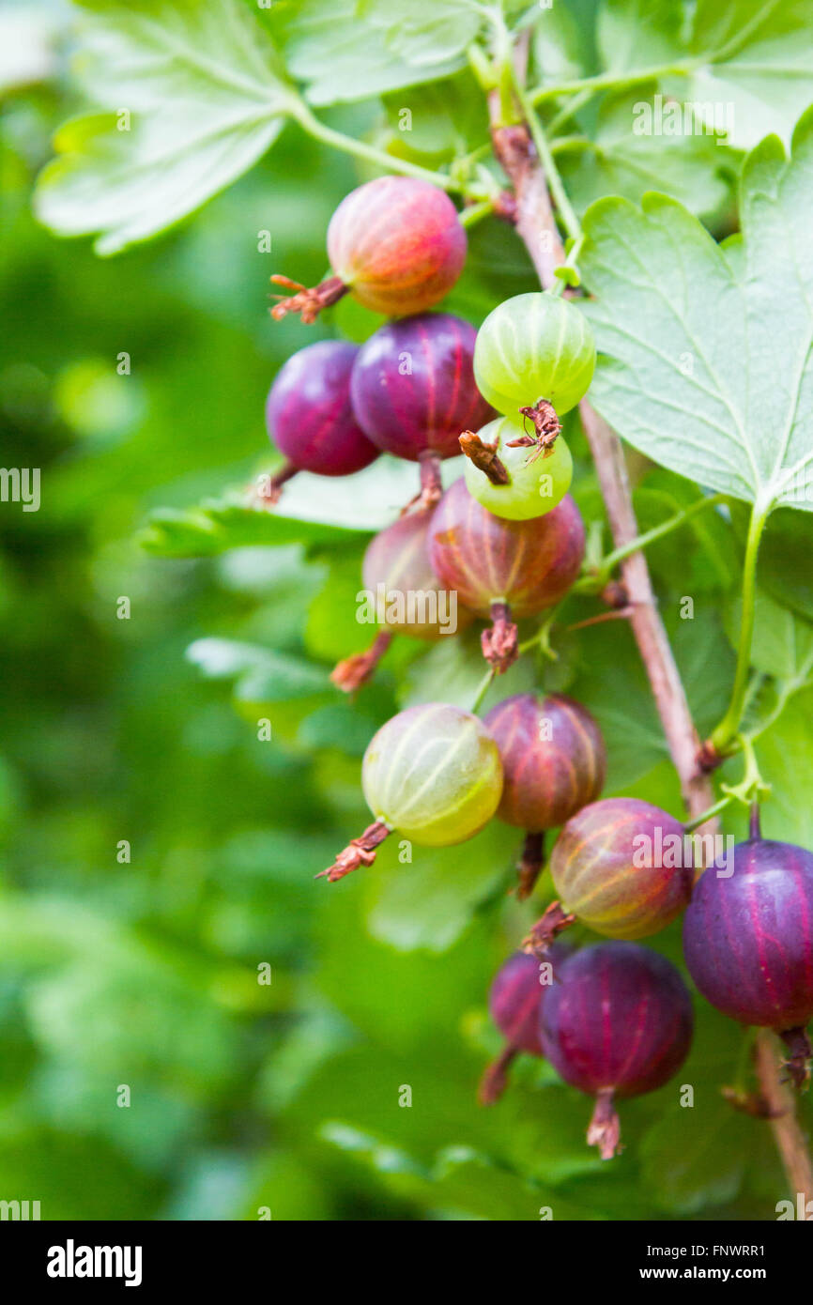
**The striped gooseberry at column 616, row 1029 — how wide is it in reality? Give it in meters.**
0.016

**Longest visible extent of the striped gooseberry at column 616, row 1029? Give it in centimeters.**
2.3

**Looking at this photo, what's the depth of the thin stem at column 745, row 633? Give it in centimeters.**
17.7

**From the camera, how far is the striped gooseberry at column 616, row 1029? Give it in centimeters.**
18.4

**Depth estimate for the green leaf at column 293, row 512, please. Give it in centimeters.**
21.9

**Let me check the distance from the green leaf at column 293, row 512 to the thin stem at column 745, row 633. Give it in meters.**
0.066

